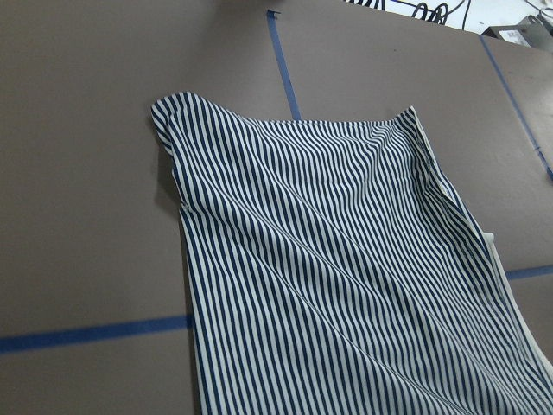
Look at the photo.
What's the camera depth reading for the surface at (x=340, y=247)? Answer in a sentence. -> In this image, the depth of the surface at (x=340, y=247) is roughly 357 millimetres.
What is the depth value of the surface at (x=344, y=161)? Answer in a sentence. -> Looking through the camera, the surface at (x=344, y=161) is about 404 millimetres away.
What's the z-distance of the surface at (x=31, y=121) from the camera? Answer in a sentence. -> The distance between the camera and the surface at (x=31, y=121) comes out to 303 millimetres.
